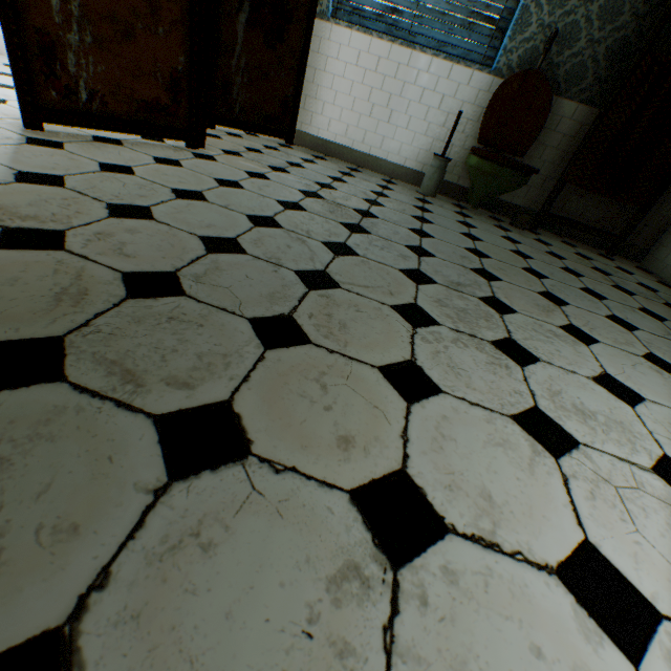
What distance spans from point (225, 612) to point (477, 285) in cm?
174

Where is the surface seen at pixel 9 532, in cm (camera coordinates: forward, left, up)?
(47, 45, -27)

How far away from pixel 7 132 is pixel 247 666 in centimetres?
253

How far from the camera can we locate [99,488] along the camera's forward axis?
541mm

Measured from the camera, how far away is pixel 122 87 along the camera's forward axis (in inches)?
80.6

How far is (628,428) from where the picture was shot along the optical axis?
3.58 feet

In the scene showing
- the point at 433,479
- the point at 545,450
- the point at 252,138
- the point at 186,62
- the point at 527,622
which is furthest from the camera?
the point at 252,138

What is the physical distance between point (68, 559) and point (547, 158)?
4626 millimetres

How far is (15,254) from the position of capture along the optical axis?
0.96 m

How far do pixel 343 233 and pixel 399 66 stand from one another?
9.10 ft

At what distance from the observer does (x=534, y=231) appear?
3.72m

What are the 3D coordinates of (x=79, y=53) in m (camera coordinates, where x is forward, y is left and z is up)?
(1.84, 1.41, 1.55)

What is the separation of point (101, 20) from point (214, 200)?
1.21 m

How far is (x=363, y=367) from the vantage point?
97cm

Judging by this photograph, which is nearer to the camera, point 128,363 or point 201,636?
point 201,636

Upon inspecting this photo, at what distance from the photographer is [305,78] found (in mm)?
3701

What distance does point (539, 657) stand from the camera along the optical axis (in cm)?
52

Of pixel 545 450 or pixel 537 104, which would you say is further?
pixel 537 104

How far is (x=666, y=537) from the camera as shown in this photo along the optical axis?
30.4 inches

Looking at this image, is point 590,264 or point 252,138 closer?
point 590,264

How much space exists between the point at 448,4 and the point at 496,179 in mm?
1795

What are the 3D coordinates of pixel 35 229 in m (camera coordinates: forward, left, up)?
(1.09, 0.97, 0.35)

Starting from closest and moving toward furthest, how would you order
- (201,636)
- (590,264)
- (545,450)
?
1. (201,636)
2. (545,450)
3. (590,264)
